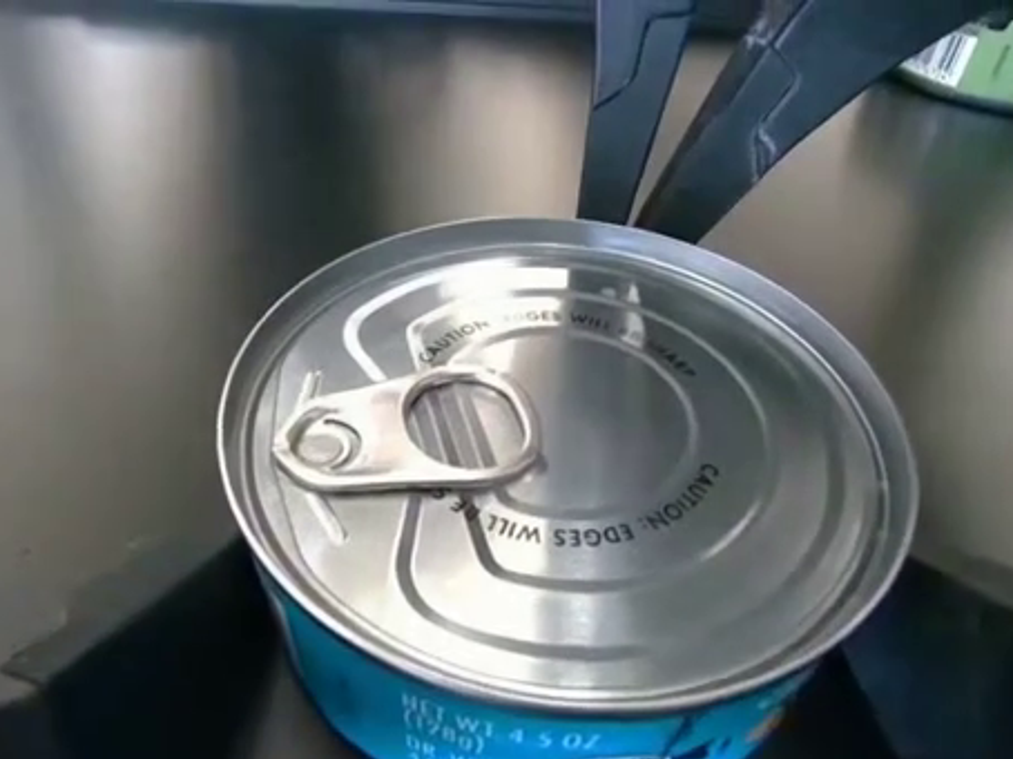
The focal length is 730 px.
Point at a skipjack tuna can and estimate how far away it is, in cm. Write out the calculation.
Position in the image: (570, 460)
Edge pixels: (235, 510), (913, 510)
Size in pixels = 913 - 235 = 678 px
Physical size ≈ 7.4 cm
Distance = focal length · physical size / size in pixels = 730 · 7.4 / 678 = 8.0 cm
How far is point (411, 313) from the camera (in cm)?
9.9
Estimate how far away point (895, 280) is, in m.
0.172
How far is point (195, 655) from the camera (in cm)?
8.0
